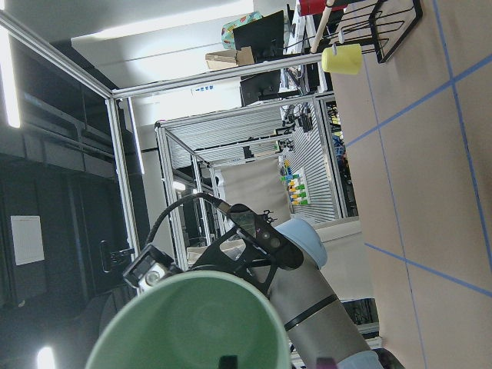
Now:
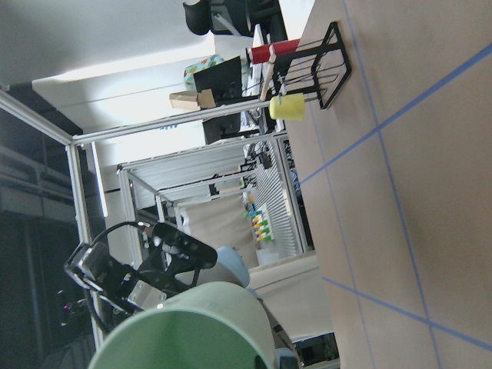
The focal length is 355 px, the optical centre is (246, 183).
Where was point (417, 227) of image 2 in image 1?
out of view
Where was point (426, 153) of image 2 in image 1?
out of view
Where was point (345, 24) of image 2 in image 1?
out of view
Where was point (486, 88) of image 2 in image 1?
out of view
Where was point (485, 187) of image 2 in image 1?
out of view
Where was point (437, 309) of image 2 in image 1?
out of view
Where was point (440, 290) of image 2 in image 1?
out of view
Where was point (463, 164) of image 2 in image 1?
out of view
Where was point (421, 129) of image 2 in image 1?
out of view
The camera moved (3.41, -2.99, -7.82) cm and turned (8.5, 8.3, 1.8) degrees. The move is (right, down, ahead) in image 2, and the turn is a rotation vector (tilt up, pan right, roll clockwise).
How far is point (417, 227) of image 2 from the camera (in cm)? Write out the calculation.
In image 1: out of view, so can't triangulate
Depth: about 61.7 cm
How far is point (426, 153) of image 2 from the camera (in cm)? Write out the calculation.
In image 1: out of view, so can't triangulate
Depth: about 55.4 cm
